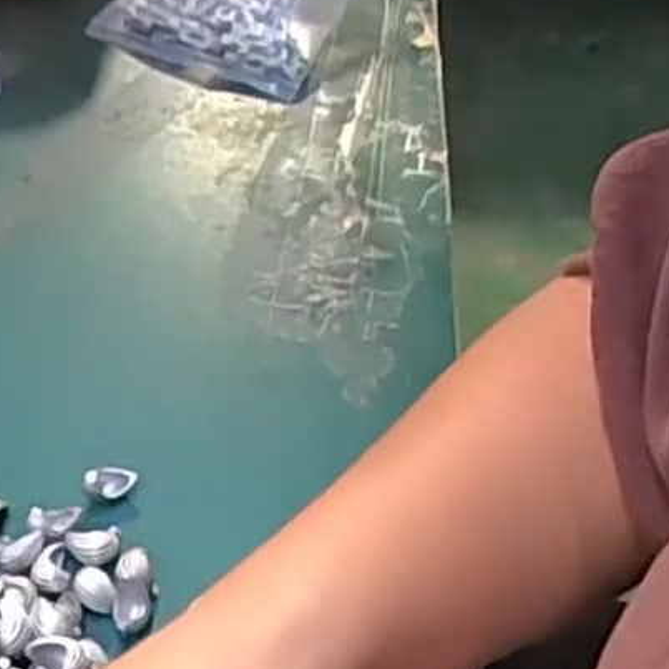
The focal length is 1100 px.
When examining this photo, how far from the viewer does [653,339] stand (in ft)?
1.052

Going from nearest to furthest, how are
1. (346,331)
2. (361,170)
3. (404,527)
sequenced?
(404,527), (346,331), (361,170)

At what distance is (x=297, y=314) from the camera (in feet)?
1.561

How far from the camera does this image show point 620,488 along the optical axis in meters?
0.319

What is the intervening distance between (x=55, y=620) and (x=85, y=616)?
0.020 m

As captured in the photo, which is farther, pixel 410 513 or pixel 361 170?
pixel 361 170

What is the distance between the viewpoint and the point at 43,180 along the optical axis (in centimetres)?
53.8

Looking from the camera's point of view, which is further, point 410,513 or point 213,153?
point 213,153

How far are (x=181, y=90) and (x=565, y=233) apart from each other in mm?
1130

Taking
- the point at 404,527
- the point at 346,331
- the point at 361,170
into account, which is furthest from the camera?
the point at 361,170

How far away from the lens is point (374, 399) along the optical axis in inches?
17.56

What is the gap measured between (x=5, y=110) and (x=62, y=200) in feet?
0.296

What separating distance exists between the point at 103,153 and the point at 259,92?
0.094 metres

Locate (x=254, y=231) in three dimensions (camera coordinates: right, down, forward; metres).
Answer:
(-0.038, -0.048, 0.514)

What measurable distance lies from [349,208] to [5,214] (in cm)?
16.5

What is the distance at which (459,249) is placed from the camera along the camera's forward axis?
1536 mm

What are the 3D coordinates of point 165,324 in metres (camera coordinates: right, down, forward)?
(-0.075, -0.004, 0.478)

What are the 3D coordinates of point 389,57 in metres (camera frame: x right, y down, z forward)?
(0.029, -0.154, 0.615)

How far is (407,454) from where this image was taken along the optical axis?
31.4 centimetres

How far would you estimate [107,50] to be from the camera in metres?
0.616

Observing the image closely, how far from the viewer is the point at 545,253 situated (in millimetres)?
1575

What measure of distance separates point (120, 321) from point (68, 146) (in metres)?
0.128
